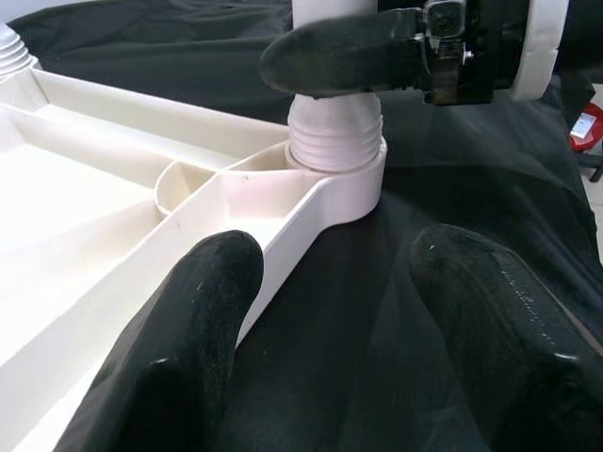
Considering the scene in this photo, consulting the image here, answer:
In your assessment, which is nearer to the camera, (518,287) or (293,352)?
(518,287)

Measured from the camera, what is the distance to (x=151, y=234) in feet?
0.49

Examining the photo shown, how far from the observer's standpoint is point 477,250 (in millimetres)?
77

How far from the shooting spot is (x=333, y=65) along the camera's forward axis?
13.1cm

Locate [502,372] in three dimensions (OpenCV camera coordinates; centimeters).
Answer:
(3.2, 2.3, 6.2)

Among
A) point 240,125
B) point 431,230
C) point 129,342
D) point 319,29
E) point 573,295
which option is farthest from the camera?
point 240,125

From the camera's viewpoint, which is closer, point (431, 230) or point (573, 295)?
point (431, 230)

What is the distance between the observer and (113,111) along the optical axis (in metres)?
0.29

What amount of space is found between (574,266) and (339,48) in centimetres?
14.5

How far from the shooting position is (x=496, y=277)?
0.07 m

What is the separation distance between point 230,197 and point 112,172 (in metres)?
0.10

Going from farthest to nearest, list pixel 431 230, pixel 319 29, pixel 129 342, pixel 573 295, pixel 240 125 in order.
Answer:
pixel 240 125 > pixel 573 295 > pixel 319 29 > pixel 431 230 > pixel 129 342

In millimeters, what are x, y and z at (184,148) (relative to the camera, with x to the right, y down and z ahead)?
(-82, -54, 266)

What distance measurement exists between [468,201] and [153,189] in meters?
0.18

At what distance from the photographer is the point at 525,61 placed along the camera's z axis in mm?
128

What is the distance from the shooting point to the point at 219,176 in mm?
182

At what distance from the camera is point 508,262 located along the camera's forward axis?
7.2cm

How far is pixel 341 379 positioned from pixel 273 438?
32 millimetres

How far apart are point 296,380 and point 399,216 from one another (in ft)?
0.34

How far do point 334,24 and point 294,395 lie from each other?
131 millimetres

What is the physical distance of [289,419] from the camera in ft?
0.45

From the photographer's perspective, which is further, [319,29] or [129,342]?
[319,29]

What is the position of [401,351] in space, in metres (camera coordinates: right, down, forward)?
(0.038, 0.049, 0.150)
